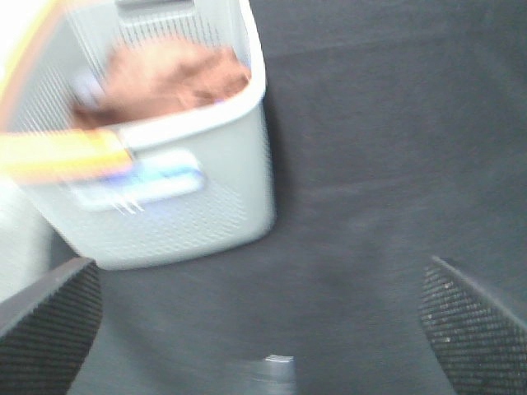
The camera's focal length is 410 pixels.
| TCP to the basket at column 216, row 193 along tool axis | 258 millimeters |
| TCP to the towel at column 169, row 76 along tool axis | 431 millimeters |
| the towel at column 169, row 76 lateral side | left |
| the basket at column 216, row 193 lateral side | left |
